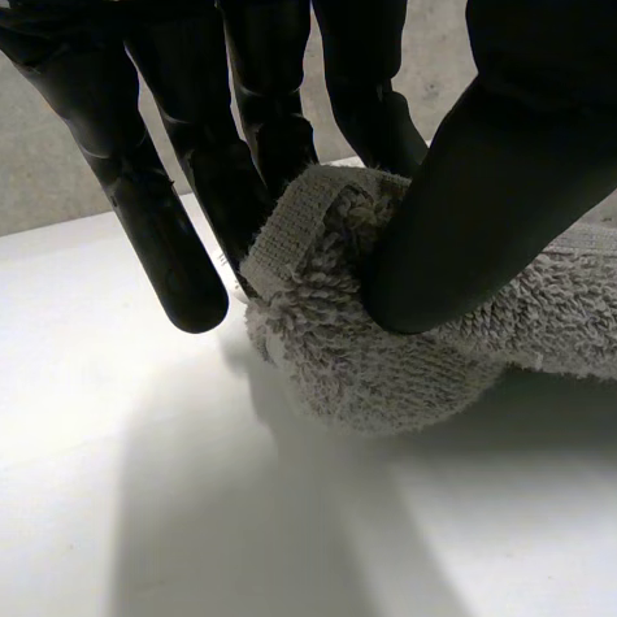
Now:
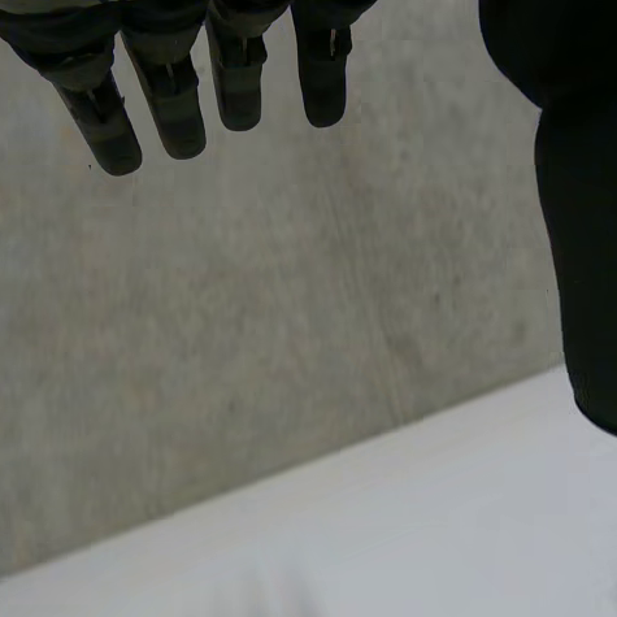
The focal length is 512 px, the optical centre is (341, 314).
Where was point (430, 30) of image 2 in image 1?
out of view
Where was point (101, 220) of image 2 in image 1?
out of view
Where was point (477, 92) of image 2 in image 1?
out of view
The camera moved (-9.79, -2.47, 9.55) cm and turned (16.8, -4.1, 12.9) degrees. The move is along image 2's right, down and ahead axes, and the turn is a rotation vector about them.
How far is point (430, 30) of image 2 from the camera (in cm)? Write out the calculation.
Match in image 1: out of view, so can't triangulate
Estimated depth: about 68.1 cm
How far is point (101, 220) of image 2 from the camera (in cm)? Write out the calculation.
Match in image 1: out of view, so can't triangulate
Estimated depth: about 58.0 cm
